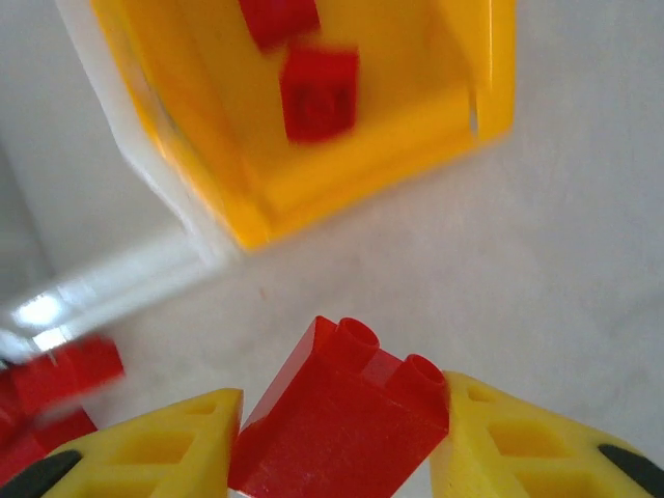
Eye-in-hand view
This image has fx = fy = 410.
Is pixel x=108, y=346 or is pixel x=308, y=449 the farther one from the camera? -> Pixel x=108, y=346
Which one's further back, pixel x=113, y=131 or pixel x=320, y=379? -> Pixel x=113, y=131
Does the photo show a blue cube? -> No
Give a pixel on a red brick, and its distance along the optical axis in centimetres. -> x=342, y=425, 7.9 cm
